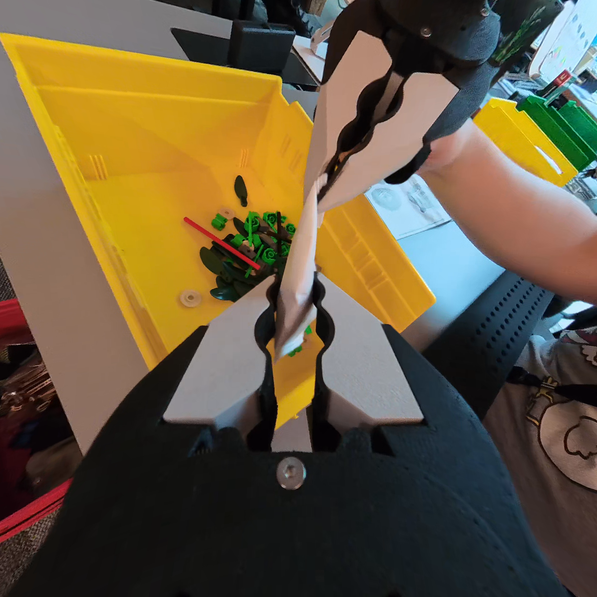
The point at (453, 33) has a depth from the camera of 135 millimetres.
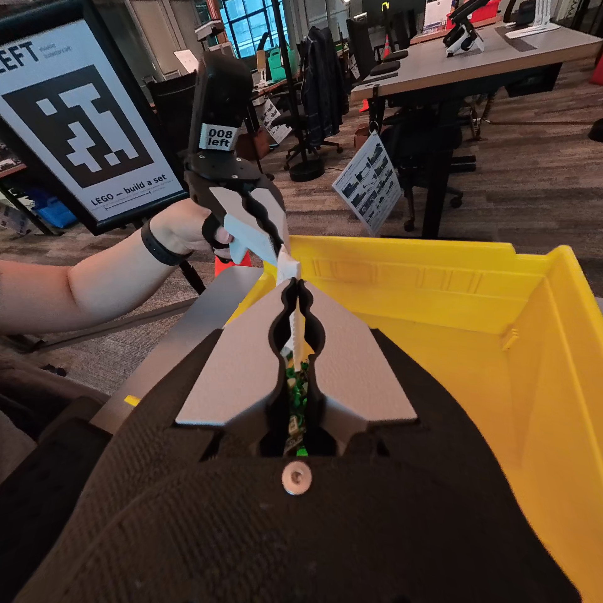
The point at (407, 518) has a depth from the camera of 45 millimetres.
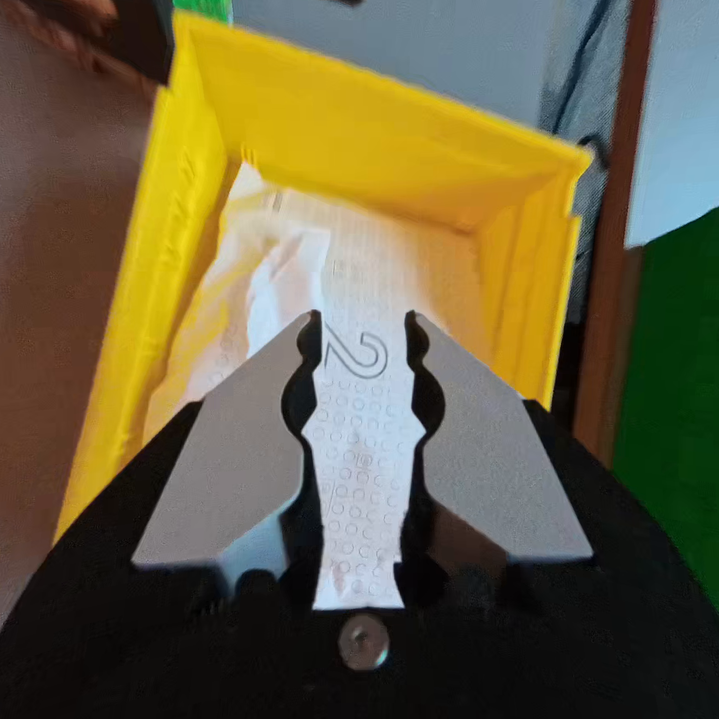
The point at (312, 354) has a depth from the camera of 130 millimetres.
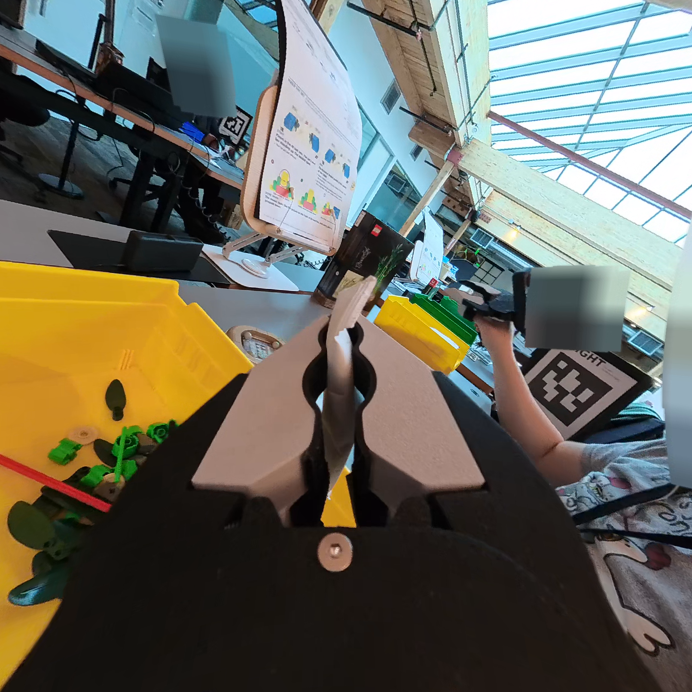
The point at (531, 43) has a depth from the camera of 4694 millimetres.
